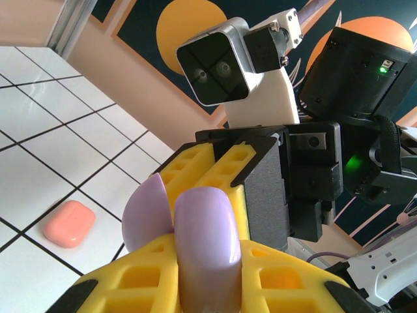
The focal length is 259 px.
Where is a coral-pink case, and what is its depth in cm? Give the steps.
Location: (67, 223)
Opposite edges: (56, 243), (85, 205)
Apparent size = sqrt((85 - 56)^2 + (243 - 205)^2) = 48 px
Actual size ≈ 5.5 cm
Distance = focal length * actual size / apparent size = 259 * 5.5 / 48 = 29.7 cm
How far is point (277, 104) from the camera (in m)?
0.164
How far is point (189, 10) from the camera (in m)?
0.593
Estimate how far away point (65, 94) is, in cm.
50.9
